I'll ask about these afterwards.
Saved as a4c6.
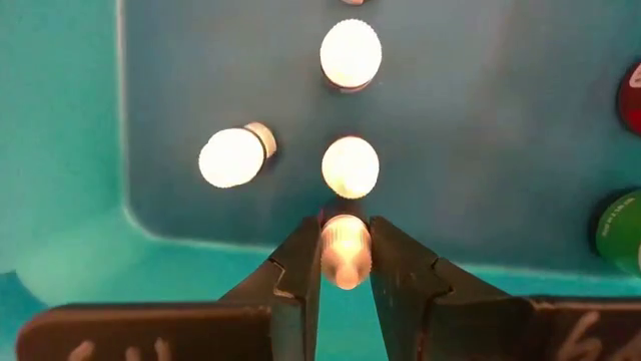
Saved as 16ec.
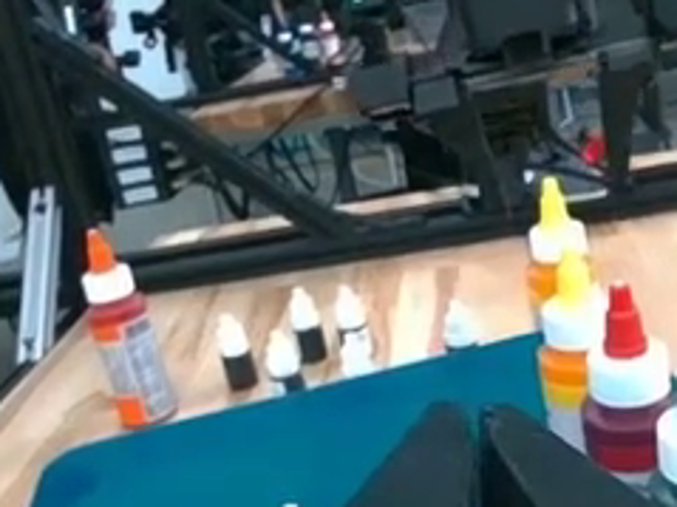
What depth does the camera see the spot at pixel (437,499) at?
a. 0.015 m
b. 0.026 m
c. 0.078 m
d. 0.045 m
c.
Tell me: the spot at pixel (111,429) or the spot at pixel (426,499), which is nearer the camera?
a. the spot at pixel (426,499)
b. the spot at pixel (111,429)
a.
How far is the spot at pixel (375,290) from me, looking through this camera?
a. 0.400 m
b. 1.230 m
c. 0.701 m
c.
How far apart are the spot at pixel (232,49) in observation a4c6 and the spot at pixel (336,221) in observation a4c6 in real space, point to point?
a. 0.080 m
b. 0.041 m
a.
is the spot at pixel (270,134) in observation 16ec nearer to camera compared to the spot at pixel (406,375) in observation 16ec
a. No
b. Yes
a.
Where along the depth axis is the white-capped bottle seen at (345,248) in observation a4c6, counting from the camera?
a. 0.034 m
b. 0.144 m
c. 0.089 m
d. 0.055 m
c.
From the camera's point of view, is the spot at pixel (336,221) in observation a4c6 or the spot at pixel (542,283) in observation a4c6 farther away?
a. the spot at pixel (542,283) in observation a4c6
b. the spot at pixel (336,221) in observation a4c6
a.
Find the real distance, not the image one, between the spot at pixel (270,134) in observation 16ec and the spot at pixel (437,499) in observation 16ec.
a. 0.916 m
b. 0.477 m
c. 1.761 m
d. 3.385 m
c.
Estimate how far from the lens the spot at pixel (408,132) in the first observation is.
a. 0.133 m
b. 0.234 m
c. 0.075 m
a.
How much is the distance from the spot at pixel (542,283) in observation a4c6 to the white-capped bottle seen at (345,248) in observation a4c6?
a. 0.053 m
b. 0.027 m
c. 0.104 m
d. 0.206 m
c.
